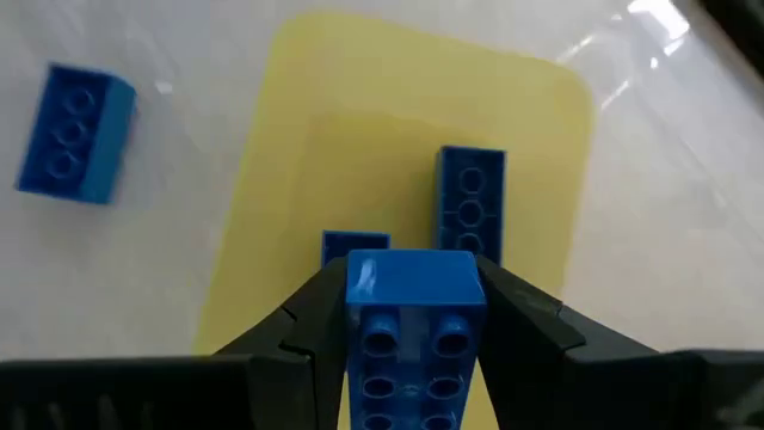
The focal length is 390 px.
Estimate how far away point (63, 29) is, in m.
0.214
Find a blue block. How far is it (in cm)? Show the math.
Position in the image: (78, 139)
Edge pixels: (61, 197), (97, 71)
Span in pixels = sqrt((97 - 61)^2 + (197 - 71)^2) = 131 px
Actual span: about 6.3 cm
Depth = focal length * actual span / span in pixels = 390 * 6.3 / 131 = 18.8 cm
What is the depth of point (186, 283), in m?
0.203
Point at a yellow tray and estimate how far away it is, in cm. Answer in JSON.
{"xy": [380, 91], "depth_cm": 21.8}
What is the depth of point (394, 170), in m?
0.214
